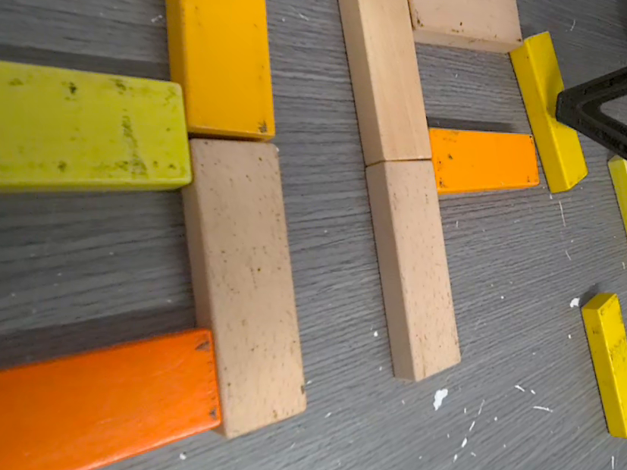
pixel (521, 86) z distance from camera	29.2 centimetres
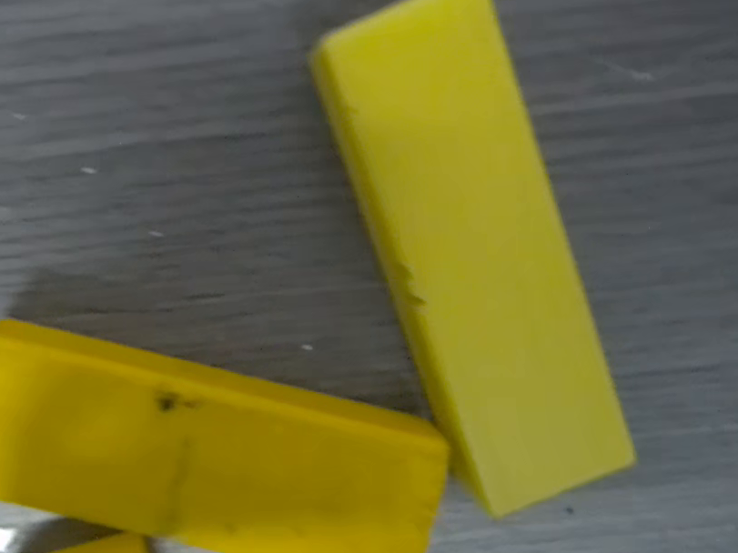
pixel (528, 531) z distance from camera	14.5 centimetres
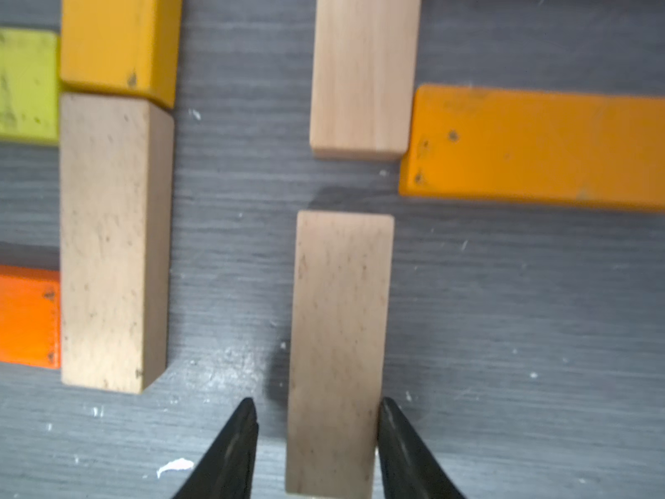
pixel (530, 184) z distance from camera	8.3 centimetres
